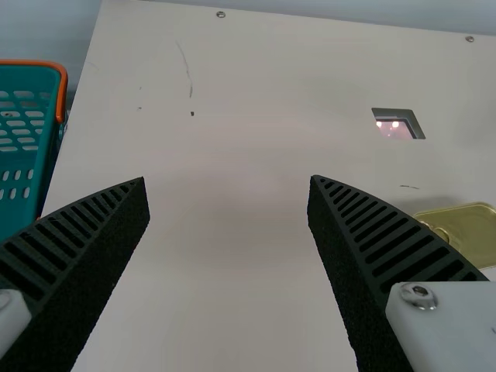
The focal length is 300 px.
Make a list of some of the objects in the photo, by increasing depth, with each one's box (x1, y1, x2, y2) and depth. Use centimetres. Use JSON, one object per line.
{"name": "gold metal tin", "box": [414, 202, 496, 269], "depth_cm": 26.3}
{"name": "teal plastic basket", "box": [0, 61, 67, 241], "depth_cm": 43.3}

